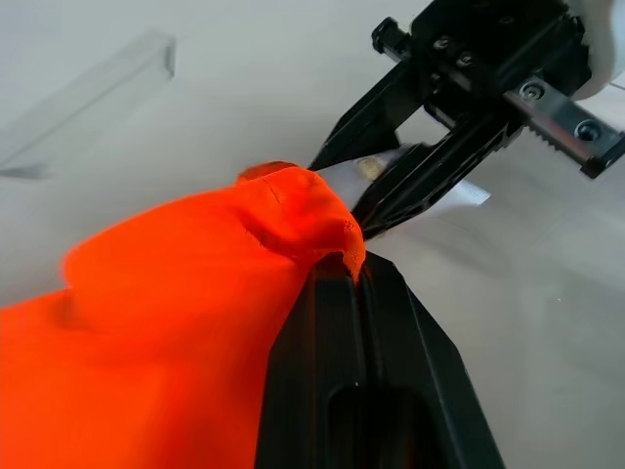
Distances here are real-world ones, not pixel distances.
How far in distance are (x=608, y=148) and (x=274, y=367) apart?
4.51 inches

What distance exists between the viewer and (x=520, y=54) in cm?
12.0

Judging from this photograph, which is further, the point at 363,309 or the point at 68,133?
the point at 68,133

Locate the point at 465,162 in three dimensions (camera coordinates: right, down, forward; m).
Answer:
(0.052, -0.026, 0.130)

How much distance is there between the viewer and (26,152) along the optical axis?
0.738 ft

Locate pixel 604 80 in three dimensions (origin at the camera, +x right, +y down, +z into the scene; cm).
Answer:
(10.3, -5.6, 13.5)

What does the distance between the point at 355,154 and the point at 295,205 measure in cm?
5.7

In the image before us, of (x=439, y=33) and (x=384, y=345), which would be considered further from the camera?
(x=439, y=33)

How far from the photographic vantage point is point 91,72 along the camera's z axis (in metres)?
0.268

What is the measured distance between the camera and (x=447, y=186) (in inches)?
5.18

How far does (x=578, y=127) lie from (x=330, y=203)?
0.260ft

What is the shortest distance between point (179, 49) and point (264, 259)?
250 mm

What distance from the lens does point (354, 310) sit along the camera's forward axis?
0.220ft

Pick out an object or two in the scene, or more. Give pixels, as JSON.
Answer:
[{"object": "clear strip", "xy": [88, 99]}]

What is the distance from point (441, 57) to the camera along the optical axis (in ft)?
0.446

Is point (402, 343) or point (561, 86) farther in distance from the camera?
point (561, 86)

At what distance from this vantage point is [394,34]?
16.0cm

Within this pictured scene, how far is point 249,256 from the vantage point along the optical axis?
0.112 metres
